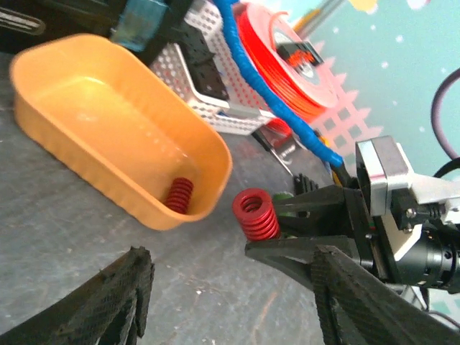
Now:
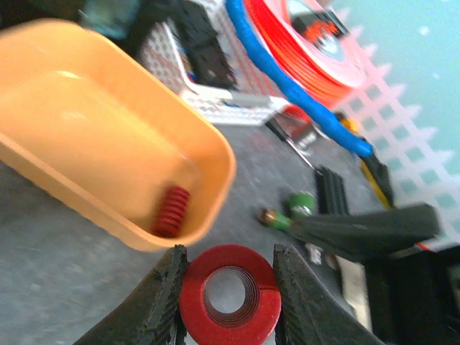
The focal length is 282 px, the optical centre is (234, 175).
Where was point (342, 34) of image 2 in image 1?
[318, 62]
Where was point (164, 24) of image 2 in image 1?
[174, 43]
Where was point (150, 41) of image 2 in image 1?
[160, 57]
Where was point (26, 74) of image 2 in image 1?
[60, 76]
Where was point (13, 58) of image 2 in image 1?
[54, 62]
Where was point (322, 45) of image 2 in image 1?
[301, 70]
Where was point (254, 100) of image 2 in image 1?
[246, 111]
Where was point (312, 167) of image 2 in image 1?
[292, 175]
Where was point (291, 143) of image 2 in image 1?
[274, 152]
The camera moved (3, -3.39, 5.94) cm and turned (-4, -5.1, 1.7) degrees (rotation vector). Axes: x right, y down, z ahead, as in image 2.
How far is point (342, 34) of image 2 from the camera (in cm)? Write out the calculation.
Match in image 1: (318, 62)
Lens distortion: small
Without the rotation = (318, 62) rotated by (4, 5.1, -1.7) degrees = (345, 31)
Shift in x = 345 − 342 = 3 px, too small to triangulate
Depth ≈ 65.1 cm
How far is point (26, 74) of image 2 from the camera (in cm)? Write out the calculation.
Match in image 1: (60, 76)
Lens distortion: small
Without the rotation = (60, 76) rotated by (4, 5.1, -1.7) degrees = (86, 64)
Shift in x = 86 − 26 = 60 px
Pixels from centre = 86 − 234 = -148 px
Depth = (focal length × move right − pixels from centre × move ahead) / shift = (282 × 3 − (-148) × 5.94) / 60 = (846 − (-879.12)) / 60 = 1725.12 / 60 = 28.8 cm
